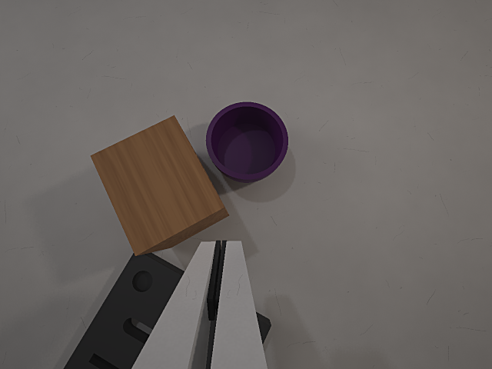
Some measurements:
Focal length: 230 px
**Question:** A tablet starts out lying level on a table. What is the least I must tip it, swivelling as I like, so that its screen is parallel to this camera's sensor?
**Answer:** ~12°

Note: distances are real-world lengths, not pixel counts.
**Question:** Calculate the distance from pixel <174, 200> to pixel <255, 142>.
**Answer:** ~10.7 centimetres

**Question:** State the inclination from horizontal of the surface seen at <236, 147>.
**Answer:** ~0°

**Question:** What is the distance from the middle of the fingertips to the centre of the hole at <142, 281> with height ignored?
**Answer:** ~7.8 centimetres

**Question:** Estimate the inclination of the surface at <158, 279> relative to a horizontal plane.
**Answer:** ~0°

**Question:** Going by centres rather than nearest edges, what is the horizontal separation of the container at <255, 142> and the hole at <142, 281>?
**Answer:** ~14.4 centimetres

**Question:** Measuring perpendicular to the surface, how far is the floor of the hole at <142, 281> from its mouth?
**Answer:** ~0.6 centimetres

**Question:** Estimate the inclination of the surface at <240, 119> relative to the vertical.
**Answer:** ~9°

